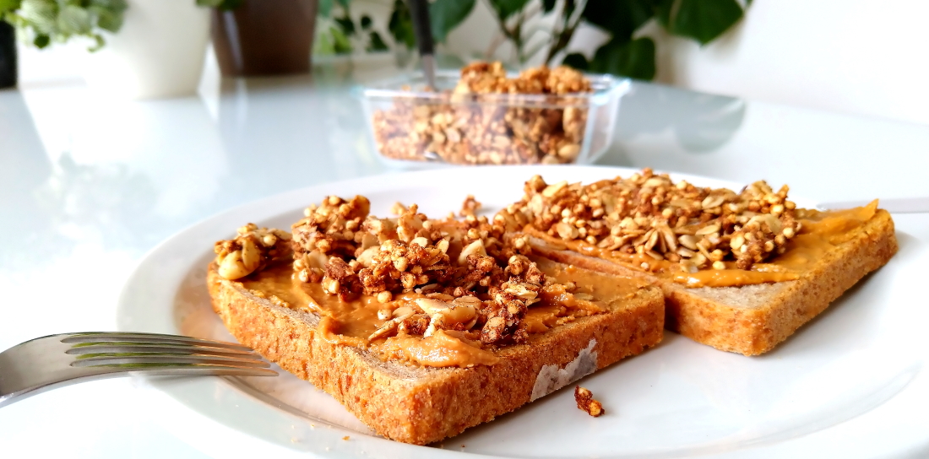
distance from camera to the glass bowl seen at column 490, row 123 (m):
0.470
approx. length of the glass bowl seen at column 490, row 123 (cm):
12.6
